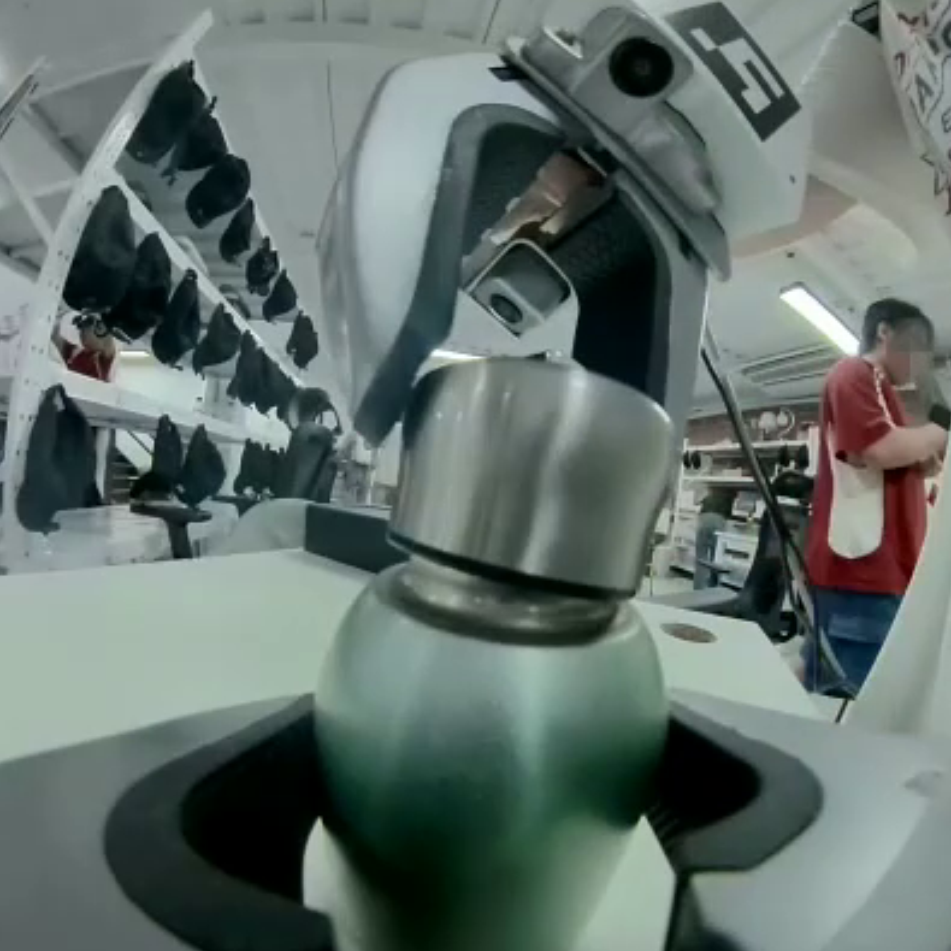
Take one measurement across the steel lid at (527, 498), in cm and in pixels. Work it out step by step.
Real size ≈ 4.0 cm
Endpoints: (507, 579), (562, 360)
Size in the image = √((562 − 507)² + (579 − 360)²) = 226 px
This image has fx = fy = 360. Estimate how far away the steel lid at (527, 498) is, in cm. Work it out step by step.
Depth = focal length × real size ÷ size in the image = 360 × 4.0 ÷ 226 = 6.4 cm
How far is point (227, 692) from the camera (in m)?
0.161
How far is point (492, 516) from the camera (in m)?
0.062
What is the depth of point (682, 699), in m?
0.083
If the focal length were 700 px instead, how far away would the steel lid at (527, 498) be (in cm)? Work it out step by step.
Depth = focal length × real size ÷ size in the image = 700 × 4.0 ÷ 226 = 12.4 cm
